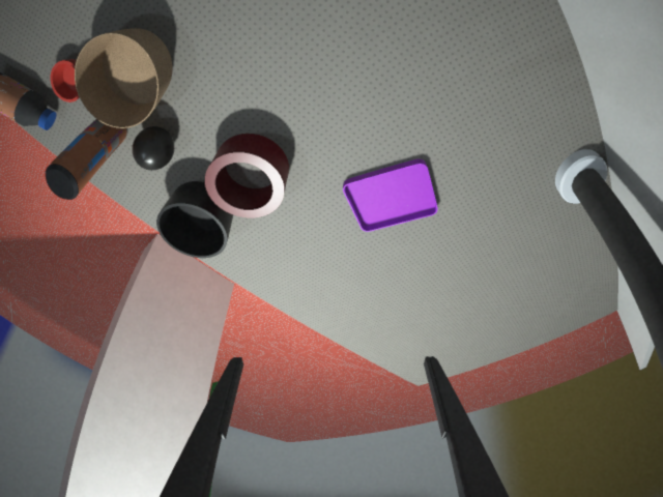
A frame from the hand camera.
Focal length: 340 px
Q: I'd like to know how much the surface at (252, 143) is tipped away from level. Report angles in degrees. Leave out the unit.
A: 90
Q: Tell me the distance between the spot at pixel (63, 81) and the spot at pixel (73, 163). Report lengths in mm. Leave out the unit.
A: 156
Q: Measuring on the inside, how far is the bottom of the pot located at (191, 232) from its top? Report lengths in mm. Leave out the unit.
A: 53
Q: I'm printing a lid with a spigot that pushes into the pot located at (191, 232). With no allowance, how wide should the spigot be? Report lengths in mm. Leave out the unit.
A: 102
